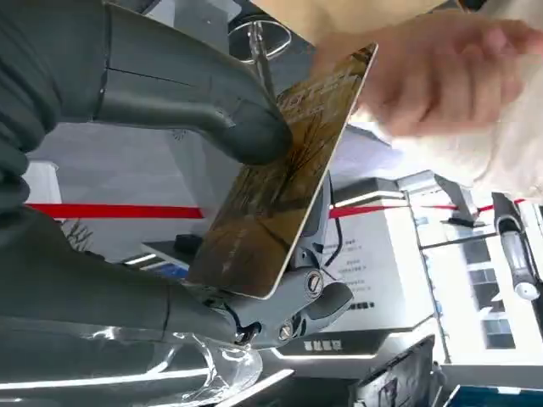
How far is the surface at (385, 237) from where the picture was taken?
5417 millimetres

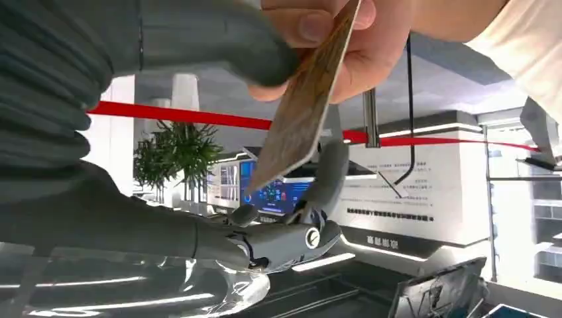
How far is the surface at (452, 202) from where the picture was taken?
4756 millimetres

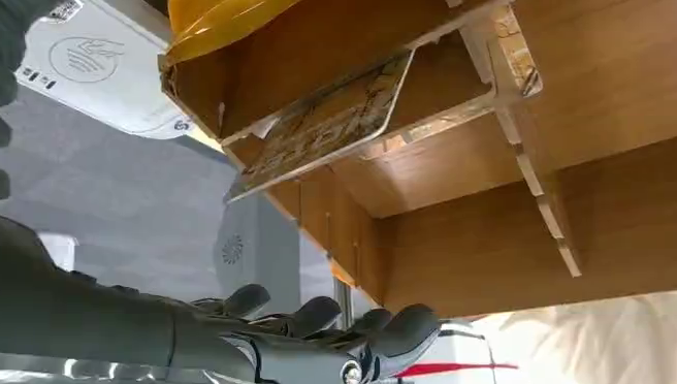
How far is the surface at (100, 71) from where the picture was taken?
215 millimetres

